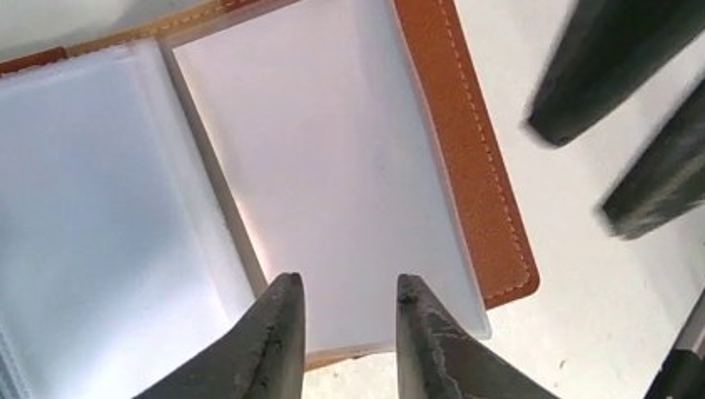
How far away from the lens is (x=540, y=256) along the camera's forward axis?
0.285 metres

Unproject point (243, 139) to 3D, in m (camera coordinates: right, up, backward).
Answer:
(-0.028, 0.015, -0.183)

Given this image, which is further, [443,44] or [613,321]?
[613,321]

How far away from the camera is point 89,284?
0.166 m

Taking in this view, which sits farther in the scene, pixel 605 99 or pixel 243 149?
pixel 243 149

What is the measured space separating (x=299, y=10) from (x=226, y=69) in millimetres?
24

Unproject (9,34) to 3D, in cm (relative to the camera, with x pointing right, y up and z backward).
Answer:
(-8.1, 3.9, -16.8)

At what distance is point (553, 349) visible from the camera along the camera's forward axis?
0.289 m

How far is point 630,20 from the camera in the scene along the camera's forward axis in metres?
0.108

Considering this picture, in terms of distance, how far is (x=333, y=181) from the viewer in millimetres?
180

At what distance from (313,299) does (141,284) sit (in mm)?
44

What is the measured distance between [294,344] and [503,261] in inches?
3.42

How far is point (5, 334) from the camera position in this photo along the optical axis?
0.155 metres

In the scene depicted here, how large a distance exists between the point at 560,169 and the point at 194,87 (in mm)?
171

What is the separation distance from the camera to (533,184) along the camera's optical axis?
0.285m

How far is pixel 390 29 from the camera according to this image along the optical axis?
172 mm

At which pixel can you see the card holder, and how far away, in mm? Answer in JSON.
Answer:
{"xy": [458, 74], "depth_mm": 189}

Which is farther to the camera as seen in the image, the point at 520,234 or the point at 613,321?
the point at 613,321
